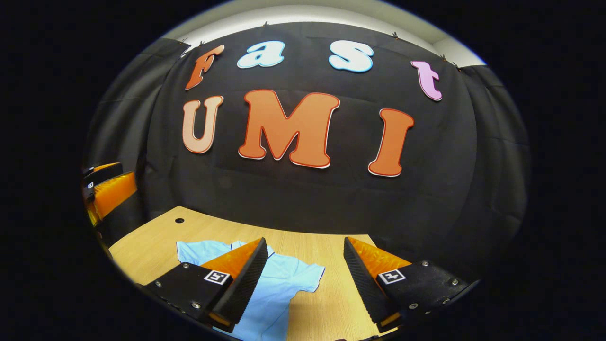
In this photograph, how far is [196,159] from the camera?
0.580m

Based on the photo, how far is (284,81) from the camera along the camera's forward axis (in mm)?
491

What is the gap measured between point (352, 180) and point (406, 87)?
0.563m

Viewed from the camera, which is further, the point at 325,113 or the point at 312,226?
the point at 312,226

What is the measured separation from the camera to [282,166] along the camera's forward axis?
56.9cm

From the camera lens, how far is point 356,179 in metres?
0.569

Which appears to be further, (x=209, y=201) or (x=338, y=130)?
(x=209, y=201)

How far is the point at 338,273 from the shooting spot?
401 millimetres

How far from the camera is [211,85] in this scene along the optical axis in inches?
19.71

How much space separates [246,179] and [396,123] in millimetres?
667

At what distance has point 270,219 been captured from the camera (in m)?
0.645

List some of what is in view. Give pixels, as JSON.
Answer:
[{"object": "wooden table", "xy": [156, 241]}]

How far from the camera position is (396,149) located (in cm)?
52.4

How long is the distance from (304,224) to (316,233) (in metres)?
0.084

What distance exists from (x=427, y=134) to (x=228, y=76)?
96.2cm

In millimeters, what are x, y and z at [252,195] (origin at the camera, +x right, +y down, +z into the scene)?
(-217, 101, 610)

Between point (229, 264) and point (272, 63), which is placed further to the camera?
point (272, 63)

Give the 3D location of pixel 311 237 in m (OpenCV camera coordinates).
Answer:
(0.034, 0.327, 0.631)
